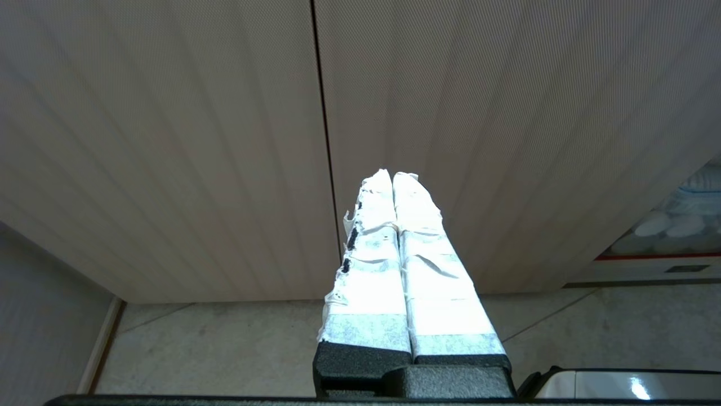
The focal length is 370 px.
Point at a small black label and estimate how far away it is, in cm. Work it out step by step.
Location: (682, 268)
Opposite edges: (668, 269), (705, 268)
Span in pixels = √((705 − 668)² + (269 − 268)²) = 37 px
True span ≈ 6.7 cm
Distance = focal length × true span / span in pixels = 370 × 6.7 / 37 = 67.0 cm
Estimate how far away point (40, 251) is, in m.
0.546
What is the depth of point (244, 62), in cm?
27.2
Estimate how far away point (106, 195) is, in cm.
40.3
